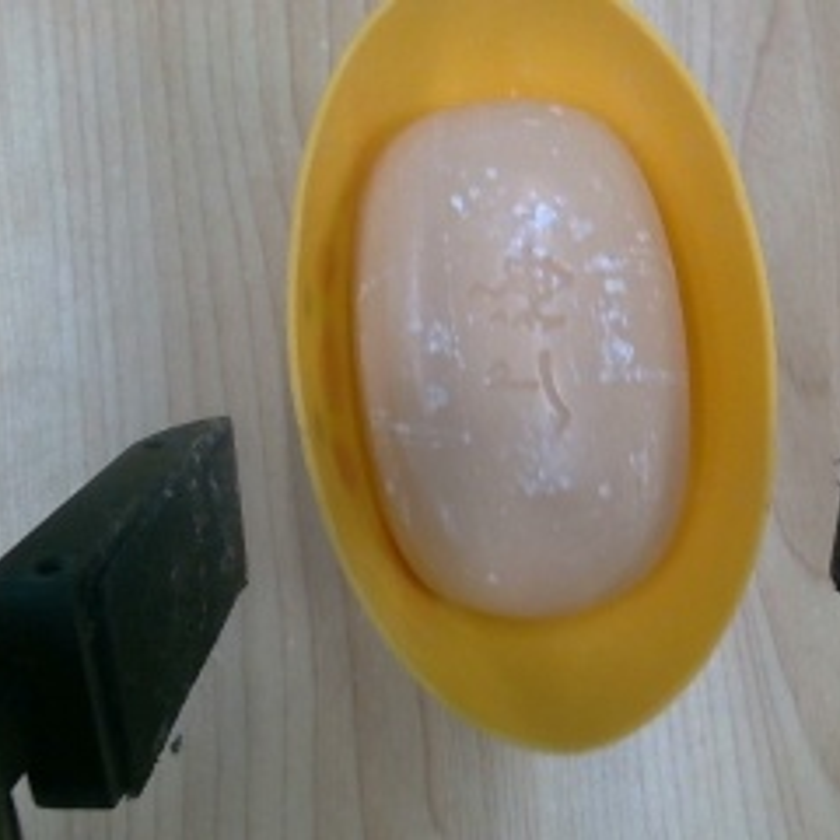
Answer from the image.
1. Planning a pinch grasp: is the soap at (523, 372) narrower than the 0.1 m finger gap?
Yes.
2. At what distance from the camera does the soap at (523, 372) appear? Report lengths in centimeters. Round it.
12 cm.
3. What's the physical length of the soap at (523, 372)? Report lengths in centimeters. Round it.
9 cm.
